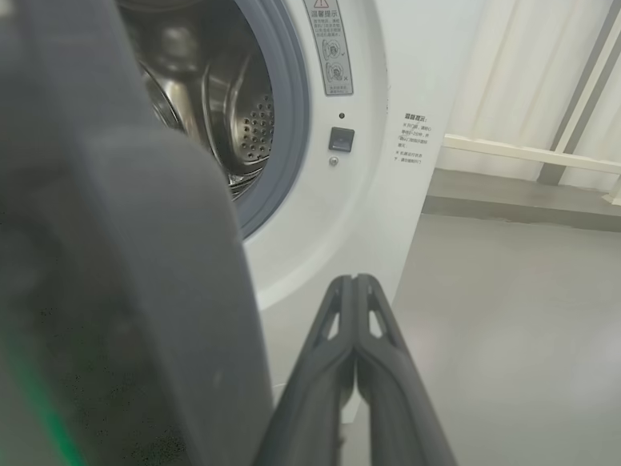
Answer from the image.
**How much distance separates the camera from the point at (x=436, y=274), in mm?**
That's 911 millimeters.

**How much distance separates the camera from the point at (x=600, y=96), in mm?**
That's 1109 millimeters.

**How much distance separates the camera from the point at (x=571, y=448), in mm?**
That's 576 millimeters.

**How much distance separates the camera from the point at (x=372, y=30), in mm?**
That's 281 millimeters.

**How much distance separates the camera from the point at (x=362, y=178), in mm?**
That's 356 millimeters.

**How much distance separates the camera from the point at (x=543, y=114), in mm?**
That's 1161 millimeters.

